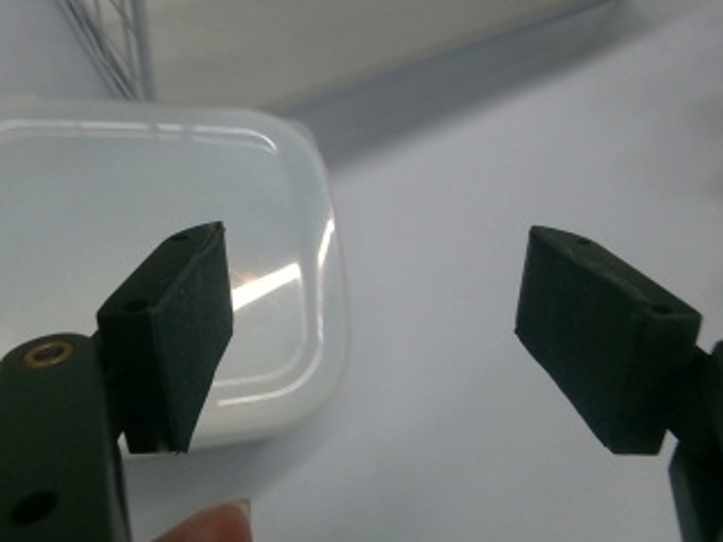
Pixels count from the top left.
Of the point at (373, 120) and the box @ (68, 226), which is a longer way from the camera?
A: the box @ (68, 226)
B: the point at (373, 120)
B
Of the point at (697, 328) and the point at (369, 310), which is a longer way from the camera?
A: the point at (369, 310)
B: the point at (697, 328)
A
Of the point at (211, 337) and the point at (75, 177), which is a longer way from the camera?
A: the point at (211, 337)
B: the point at (75, 177)
B
